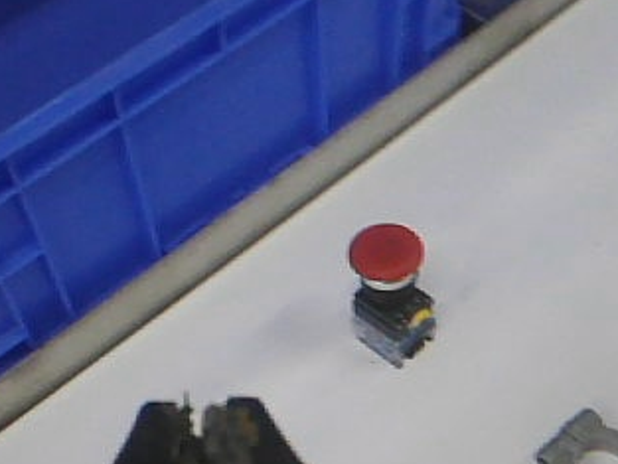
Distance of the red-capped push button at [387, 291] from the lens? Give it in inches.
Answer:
19.8 in.
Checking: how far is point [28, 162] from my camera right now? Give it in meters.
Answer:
0.452 m from the camera.
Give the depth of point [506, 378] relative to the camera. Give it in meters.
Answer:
0.529 m or so.
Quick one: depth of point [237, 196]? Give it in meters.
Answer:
Close to 0.606 m.
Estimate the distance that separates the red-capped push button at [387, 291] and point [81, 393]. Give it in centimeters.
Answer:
Close to 19.1 cm.
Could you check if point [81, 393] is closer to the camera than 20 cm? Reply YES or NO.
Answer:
NO
